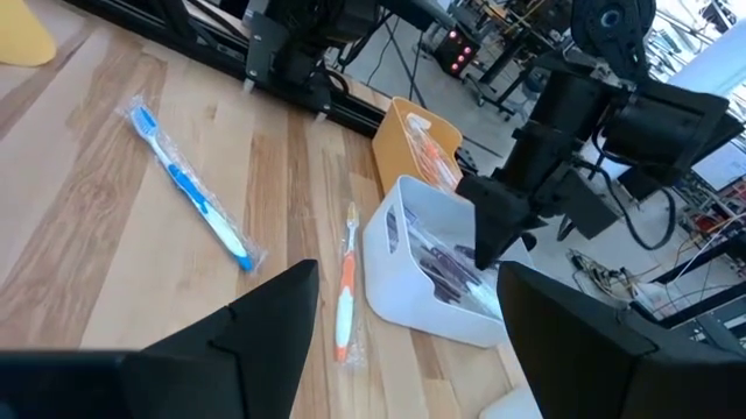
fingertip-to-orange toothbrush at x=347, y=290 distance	10.3 inches
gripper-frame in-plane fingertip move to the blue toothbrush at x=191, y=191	left: 6.7 inches, then down: 1.7 inches
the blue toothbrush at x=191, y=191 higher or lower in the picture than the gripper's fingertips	higher
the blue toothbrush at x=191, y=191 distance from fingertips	11.0 inches
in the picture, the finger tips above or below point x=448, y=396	above
